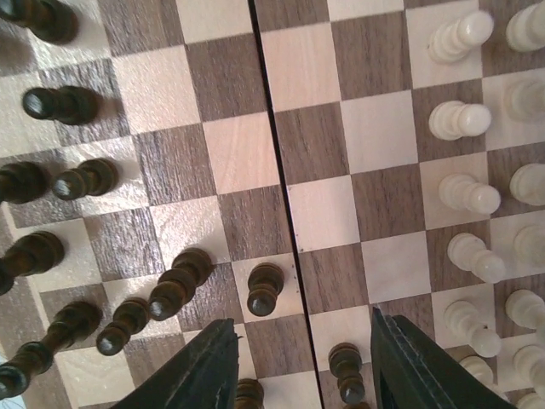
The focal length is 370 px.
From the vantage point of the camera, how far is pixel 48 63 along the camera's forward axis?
15.3cm

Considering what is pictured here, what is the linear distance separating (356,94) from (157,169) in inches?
3.49

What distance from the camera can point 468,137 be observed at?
5.87 inches

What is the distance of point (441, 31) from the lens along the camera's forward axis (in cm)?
13.3

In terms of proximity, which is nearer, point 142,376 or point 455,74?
point 455,74

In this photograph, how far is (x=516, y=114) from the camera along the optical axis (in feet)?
0.47

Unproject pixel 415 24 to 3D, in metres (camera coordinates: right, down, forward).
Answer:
(0.057, -0.072, 0.141)

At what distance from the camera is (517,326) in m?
0.17

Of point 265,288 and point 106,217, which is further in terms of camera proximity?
point 106,217

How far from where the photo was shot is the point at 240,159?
0.511 feet

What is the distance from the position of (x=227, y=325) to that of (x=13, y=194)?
0.369 ft

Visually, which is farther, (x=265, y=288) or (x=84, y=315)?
(x=84, y=315)

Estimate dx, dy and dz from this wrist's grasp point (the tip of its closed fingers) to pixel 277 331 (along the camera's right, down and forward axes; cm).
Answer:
(-0.8, 2.5, 7.7)

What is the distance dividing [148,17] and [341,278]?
13.4 centimetres

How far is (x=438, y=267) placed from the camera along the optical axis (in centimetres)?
16.1

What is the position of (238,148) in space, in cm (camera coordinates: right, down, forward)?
(-1.4, -2.3, 15.5)

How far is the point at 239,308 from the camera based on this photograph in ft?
0.56

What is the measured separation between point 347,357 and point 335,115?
0.353 ft

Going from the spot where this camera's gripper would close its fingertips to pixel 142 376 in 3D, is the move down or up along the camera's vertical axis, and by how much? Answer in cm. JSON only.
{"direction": "down", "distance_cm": 4.8}

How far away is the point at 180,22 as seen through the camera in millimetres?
146

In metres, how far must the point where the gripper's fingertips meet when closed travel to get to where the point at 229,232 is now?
0.08

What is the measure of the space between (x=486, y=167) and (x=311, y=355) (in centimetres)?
11.8

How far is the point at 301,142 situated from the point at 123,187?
7.9cm

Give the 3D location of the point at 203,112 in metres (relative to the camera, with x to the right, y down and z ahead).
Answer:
(-0.028, -0.038, 0.153)

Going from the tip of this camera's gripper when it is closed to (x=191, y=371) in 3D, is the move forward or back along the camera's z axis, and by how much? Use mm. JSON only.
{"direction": "back", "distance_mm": 28}
